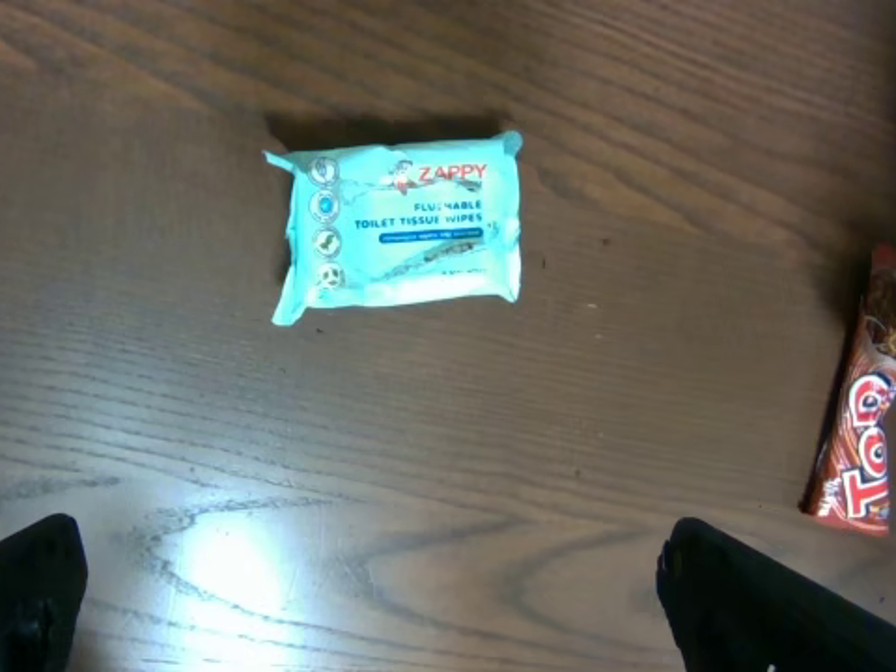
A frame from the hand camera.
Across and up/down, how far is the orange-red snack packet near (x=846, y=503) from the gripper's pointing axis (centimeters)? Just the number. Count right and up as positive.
(31.7, -20.1)
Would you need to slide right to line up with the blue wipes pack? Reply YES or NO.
YES.
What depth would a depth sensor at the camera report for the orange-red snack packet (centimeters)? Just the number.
39.7
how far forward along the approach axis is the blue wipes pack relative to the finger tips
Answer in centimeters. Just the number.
19.7
